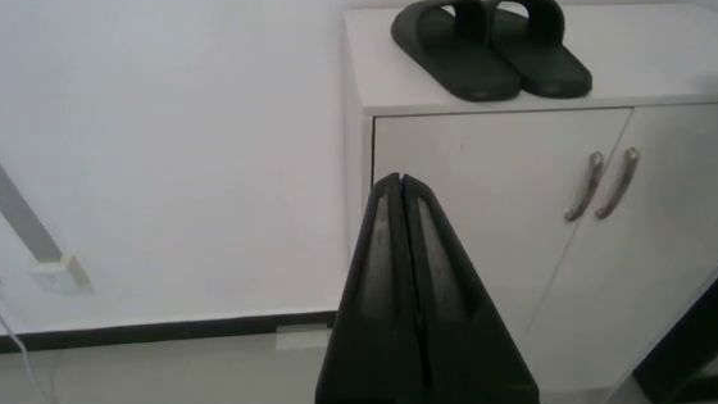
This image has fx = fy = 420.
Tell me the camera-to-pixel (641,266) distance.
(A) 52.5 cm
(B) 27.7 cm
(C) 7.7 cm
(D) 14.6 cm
A
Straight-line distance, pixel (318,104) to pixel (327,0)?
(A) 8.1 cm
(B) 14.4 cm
B
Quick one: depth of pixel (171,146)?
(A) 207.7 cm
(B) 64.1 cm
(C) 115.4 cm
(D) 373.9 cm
B
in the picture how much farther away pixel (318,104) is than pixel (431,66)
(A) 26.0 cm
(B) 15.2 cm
A
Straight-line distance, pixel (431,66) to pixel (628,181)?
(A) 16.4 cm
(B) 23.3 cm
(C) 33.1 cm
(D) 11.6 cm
B
